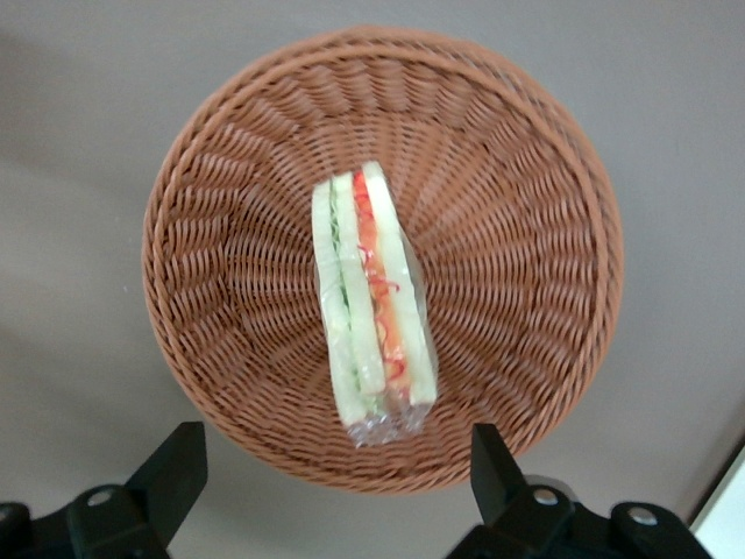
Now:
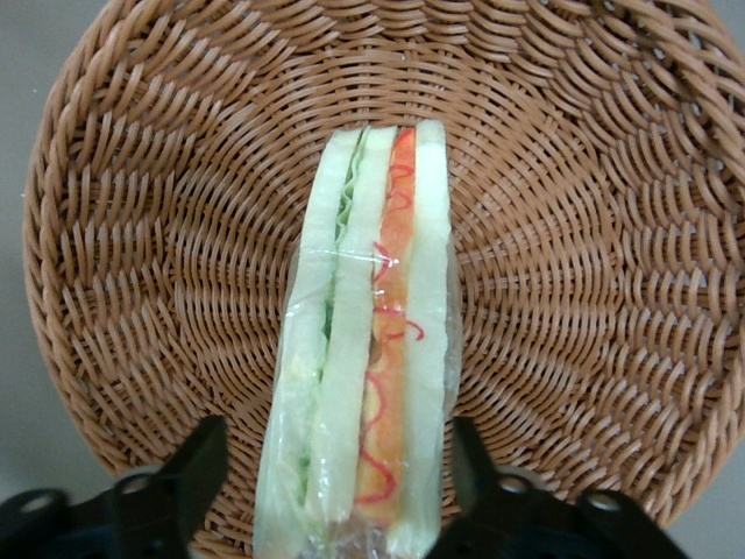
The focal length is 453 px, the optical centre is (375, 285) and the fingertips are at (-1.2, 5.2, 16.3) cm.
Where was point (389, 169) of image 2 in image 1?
[354, 199]
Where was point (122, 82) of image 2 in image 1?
[198, 166]
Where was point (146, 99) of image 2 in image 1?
[213, 174]
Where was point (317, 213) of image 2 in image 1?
[319, 239]
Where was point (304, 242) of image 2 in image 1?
[317, 258]
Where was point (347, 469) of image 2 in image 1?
[378, 367]
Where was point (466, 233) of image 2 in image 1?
[416, 222]
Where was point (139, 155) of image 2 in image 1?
[210, 208]
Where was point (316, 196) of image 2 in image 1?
[315, 229]
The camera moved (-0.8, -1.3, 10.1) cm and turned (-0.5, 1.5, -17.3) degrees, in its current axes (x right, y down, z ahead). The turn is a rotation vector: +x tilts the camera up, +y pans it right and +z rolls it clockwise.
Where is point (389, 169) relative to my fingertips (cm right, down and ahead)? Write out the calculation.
Same point in image 1: (354, 199)
Lens distortion: small
Without the rotation = (354, 199) rotated by (0.5, -1.5, 17.3) degrees = (369, 191)
Disparity in y = 191 - 169 = 22 px
Pixels from centre = 191 - 285 = -94 px
Depth = (focal length × move down - pixels from centre × move ahead) / disparity = (453 × (-1.3) - (-94) × 10.1) / 22 = (-588.9 - (-949.4)) / 22 = 360.5 / 22 = 16.4 cm
Right of the camera = (x - centre x) × depth / focal length = (389 - 375) × 16.4 / 453 = 0.5 cm
Down from the camera = (y - centre y) × depth / focal length = (169 - 285) × 16.4 / 453 = -4.2 cm
From the fingertips = (right, down, depth) - fingertips = (0.5, -4.2, 16.4) - (-1.2, 5.2, 16.3) = (1.7, -9.4, 0.1) cm
Between the fingers? no
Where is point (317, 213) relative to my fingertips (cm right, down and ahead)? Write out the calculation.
Same point in image 1: (319, 239)
Lens distortion: small
Without the rotation = (319, 239) rotated by (0.5, -1.5, 17.3) degrees = (324, 218)
Disparity in x = 324 - 317 = 7 px, too small to triangulate
Depth by eye ≈ 15.9 cm
Right of the camera = (x - centre x) × depth / focal length = (317 - 375) × 15.9 / 453 = -2.0 cm
Down from the camera = (y - centre y) × depth / focal length = (213 - 285) × 15.9 / 453 = -2.5 cm
From the fingertips = (right, down, depth) - fingertips = (-2.0, -2.5, 15.9) - (-1.2, 5.2, 16.3) = (-0.8, -7.7, -0.4) cm
Between the fingers? no
